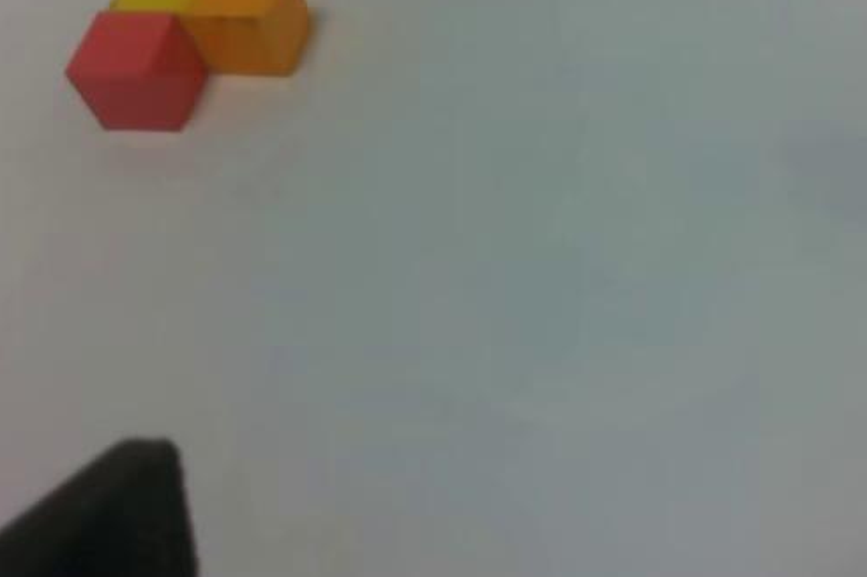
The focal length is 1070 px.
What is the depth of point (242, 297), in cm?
44.3
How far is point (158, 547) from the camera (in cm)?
11.0
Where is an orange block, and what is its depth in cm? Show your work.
Pixel: (248, 14)
Edge pixels: (184, 14), (309, 19)
Apparent size = √((309 - 184)² + (19 - 14)²) = 125 px
True size ≈ 5.9 cm
Depth = focal length × true size / apparent size = 1070 × 5.9 / 125 = 50.5 cm
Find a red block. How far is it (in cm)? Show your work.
Pixel: (138, 73)
Edge pixels: (135, 129), (140, 13)
Apparent size = √((140 - 135)² + (129 - 13)²) = 116 px
True size ≈ 5.4 cm
Depth = focal length × true size / apparent size = 1070 × 5.4 / 116 = 49.8 cm
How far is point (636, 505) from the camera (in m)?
0.368
